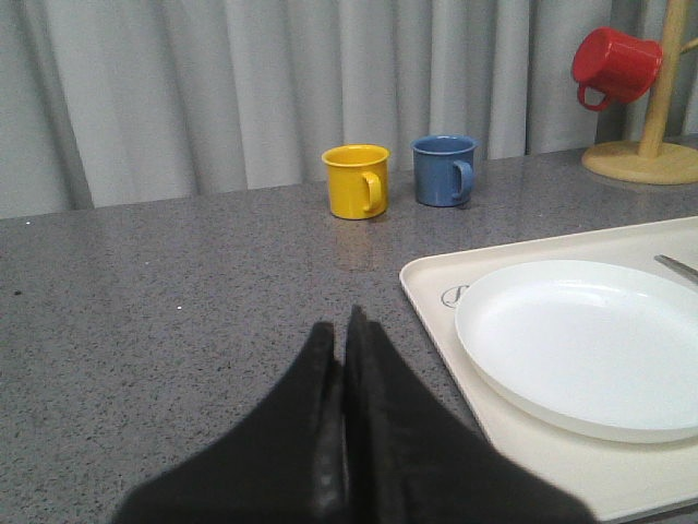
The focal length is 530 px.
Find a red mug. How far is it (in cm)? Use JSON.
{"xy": [613, 63], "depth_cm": 61.3}
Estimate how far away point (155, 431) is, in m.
0.335
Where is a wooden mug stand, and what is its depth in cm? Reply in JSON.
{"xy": [653, 142], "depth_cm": 69.3}
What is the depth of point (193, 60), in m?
0.672
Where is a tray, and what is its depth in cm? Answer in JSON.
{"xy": [432, 311], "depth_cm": 43.2}
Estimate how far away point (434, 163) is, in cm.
61.2
